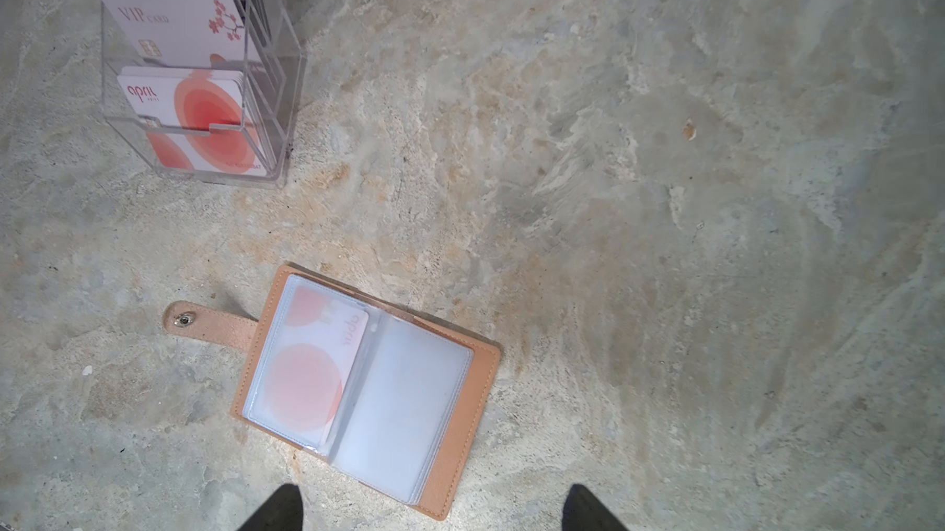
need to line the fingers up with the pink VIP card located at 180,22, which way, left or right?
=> Going by the photo, left.
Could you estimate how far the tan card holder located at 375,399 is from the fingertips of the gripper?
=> Looks like 14.2 cm.
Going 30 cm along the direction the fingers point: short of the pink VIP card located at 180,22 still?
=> no
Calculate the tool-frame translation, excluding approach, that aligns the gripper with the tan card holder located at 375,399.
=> Shift 3.6 cm left and 7.1 cm down.
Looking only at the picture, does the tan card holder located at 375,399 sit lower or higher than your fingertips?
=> In the picture, the tan card holder located at 375,399 appears higher than the fingertips.
